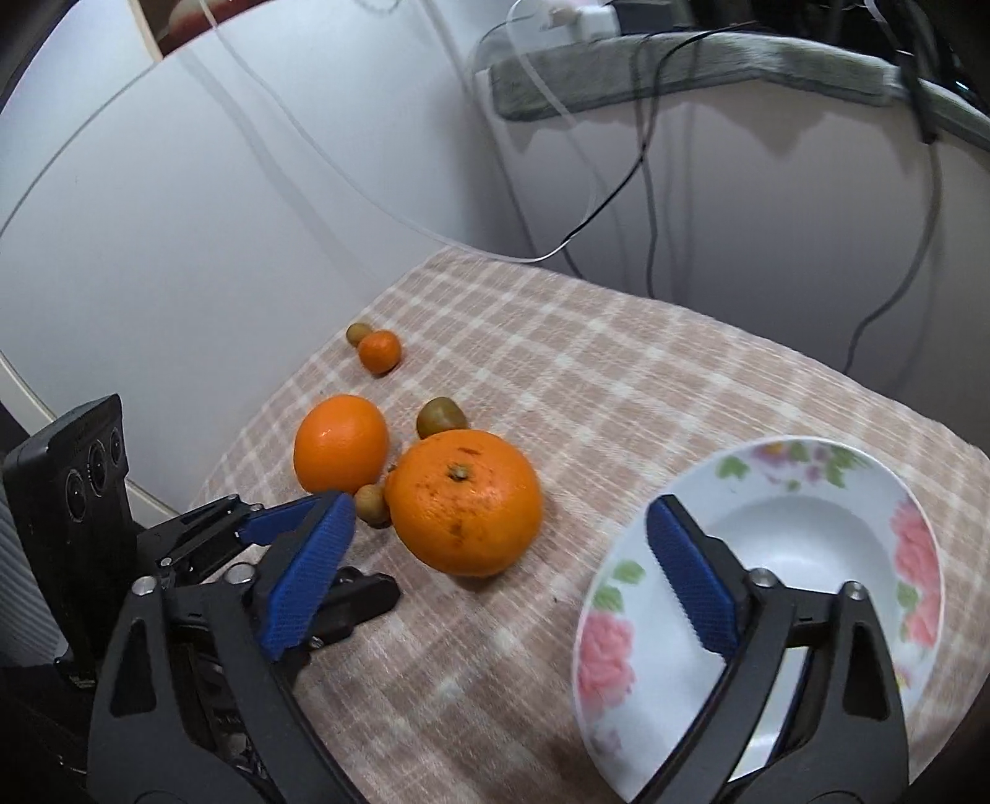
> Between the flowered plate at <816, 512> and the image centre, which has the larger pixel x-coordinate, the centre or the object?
the object
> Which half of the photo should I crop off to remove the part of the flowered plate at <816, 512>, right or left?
right
